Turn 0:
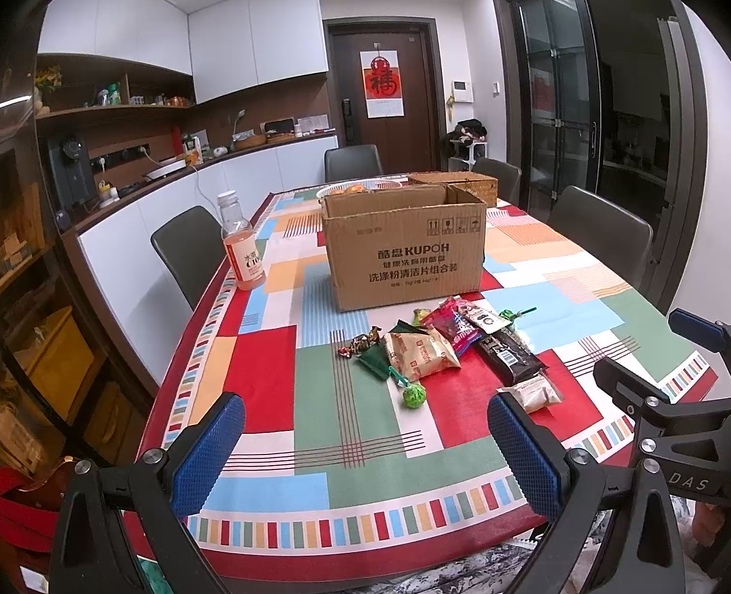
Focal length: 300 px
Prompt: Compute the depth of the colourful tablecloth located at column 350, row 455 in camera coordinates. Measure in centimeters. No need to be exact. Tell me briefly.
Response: 26 cm.

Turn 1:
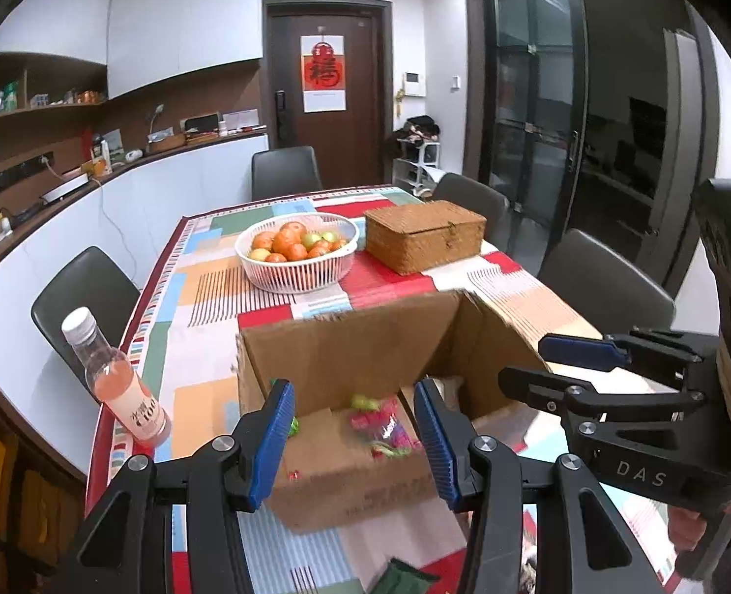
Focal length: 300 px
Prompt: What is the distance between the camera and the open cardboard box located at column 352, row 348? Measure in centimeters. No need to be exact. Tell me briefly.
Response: Close to 30 cm.

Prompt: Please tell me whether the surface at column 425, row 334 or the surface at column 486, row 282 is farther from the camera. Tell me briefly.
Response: The surface at column 486, row 282.

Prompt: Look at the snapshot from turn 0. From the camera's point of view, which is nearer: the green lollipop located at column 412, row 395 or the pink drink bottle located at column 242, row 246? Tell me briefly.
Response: Closer: the green lollipop

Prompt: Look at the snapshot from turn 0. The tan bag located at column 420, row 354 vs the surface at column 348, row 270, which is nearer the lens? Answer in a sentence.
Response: The tan bag located at column 420, row 354 is nearer.

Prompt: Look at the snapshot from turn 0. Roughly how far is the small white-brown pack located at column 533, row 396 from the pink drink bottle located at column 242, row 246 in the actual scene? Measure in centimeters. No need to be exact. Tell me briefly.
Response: approx 52 cm

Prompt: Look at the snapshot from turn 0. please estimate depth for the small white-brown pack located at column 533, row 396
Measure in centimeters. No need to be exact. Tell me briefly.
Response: Roughly 25 cm from the viewpoint.

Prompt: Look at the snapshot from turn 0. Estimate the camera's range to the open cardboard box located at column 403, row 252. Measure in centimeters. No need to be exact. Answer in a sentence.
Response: The depth is 41 cm.

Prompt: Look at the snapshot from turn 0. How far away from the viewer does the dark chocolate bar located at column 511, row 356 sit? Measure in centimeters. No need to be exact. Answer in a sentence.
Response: The camera is 32 cm from the dark chocolate bar located at column 511, row 356.

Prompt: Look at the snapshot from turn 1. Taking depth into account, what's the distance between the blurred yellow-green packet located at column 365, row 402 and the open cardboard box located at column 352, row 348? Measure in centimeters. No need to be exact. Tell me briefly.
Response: About 8 cm apart.

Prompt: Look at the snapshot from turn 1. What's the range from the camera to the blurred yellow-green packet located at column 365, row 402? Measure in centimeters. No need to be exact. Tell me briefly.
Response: About 34 cm from the camera.

